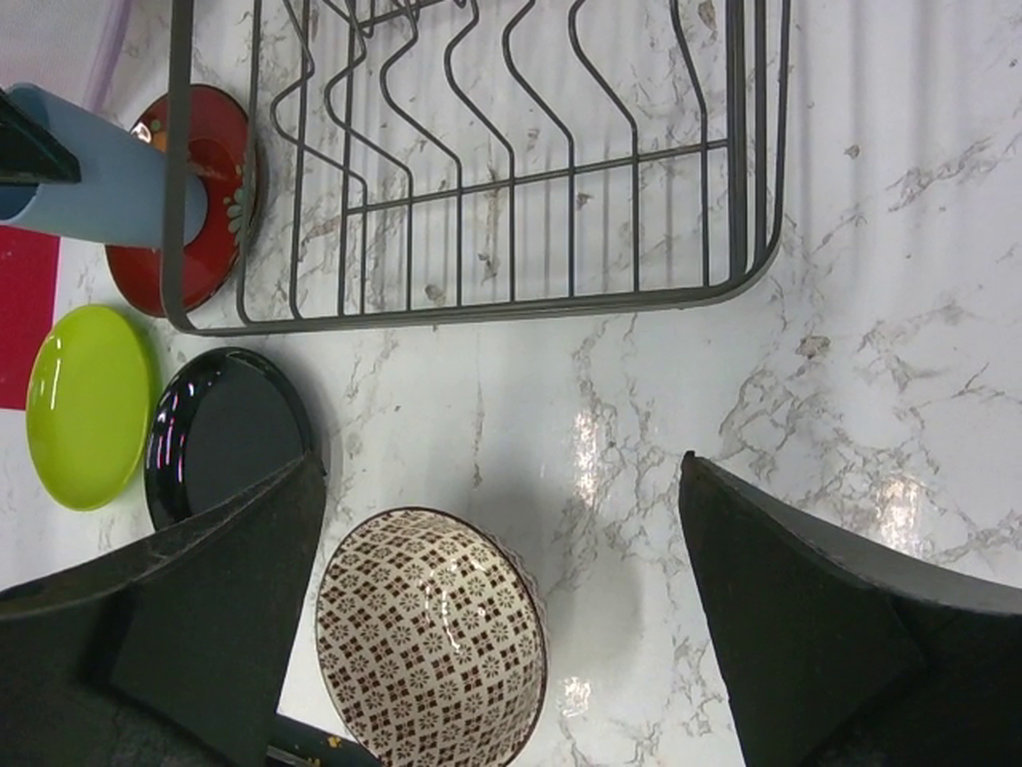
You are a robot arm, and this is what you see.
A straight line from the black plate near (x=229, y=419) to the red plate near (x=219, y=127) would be 195 mm long.
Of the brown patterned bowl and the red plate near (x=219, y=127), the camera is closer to the brown patterned bowl.
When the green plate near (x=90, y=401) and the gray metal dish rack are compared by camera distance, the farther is the green plate.
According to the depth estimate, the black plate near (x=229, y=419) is 401 mm from the camera.
